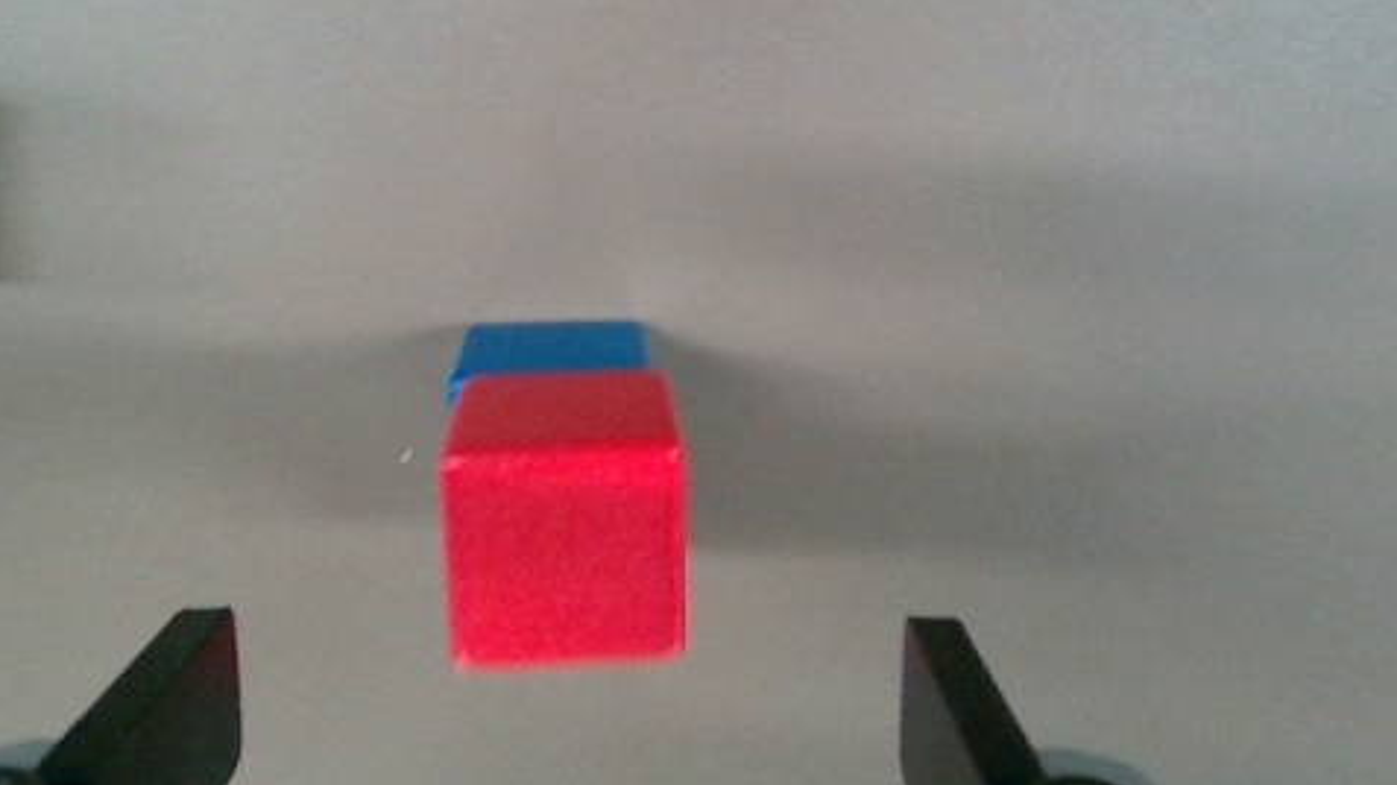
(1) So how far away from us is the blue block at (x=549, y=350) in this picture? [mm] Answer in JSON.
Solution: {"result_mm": 297}
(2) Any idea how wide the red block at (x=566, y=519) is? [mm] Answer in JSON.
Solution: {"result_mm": 49}
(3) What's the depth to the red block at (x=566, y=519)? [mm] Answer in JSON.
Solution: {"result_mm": 234}
